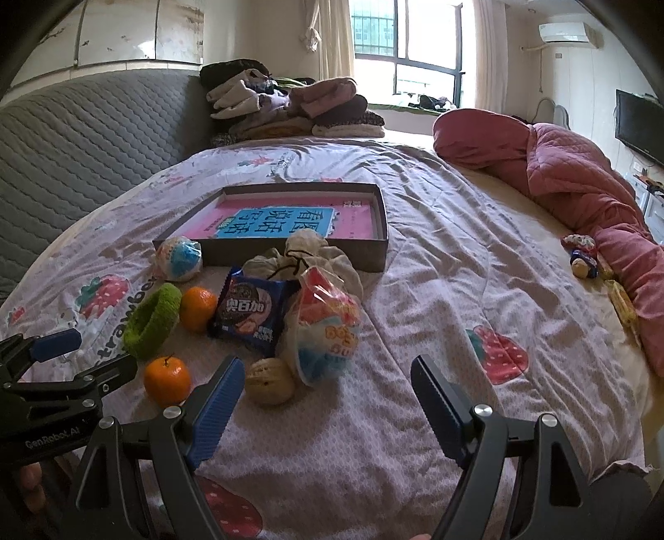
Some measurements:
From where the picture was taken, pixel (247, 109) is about 108 cm away.
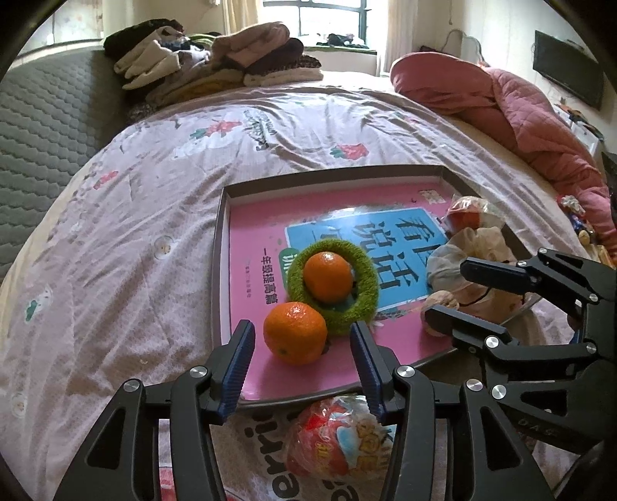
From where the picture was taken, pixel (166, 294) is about 19 cm away.
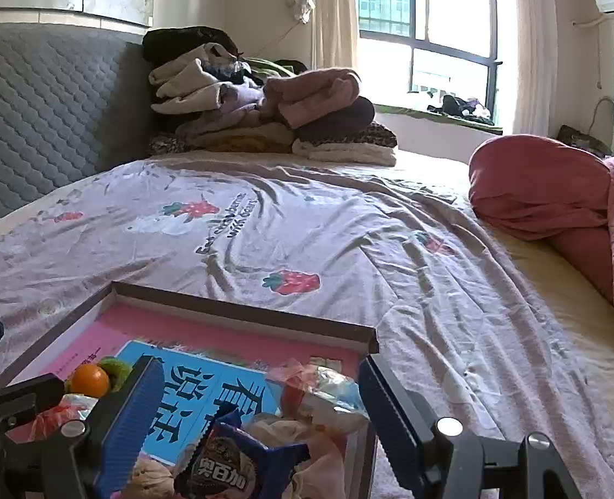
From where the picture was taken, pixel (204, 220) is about 58 cm away.
